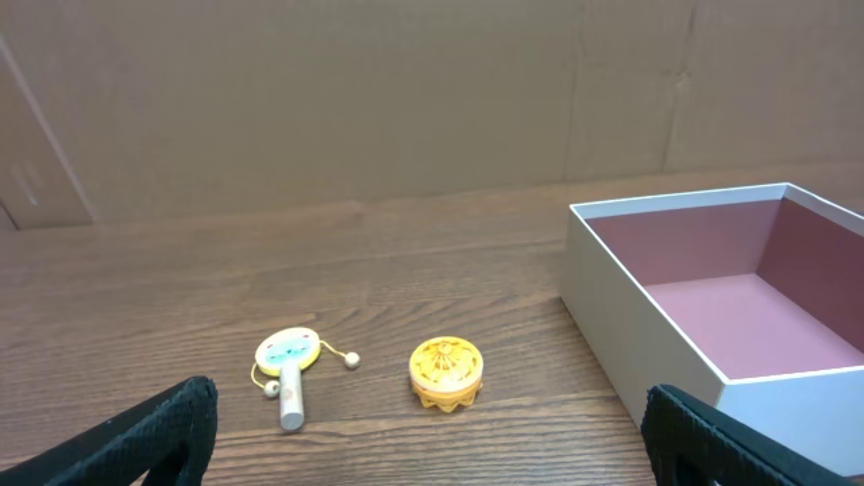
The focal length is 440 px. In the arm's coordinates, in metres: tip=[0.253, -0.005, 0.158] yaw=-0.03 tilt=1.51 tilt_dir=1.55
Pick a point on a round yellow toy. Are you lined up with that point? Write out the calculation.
Round yellow toy: pixel (446, 365)
Spot straight below the gripper: below the image
Offset right in the image ≈ 0.002 m
Offset up in the image ≈ 0.157 m
Image right, in the arm's axes = (cos(yaw), sin(yaw)) = (cos(-0.03), sin(-0.03)) = (1.000, -0.030)
Image up, in the arm's axes = (-sin(yaw), cos(yaw)) = (0.030, 1.000)
Move = offset right × image right + offset up × image up = 0.002 × (1.000, -0.030) + 0.157 × (0.030, 1.000) = (0.007, 0.157) m
Target = tip + move = (0.253, -0.005) + (0.007, 0.157) = (0.260, 0.152) m
Length of the move = √(0.007² + 0.157²) = 0.157 m
Lined up (within 0.02 m)? 0.157 ≥ 0.02, so no
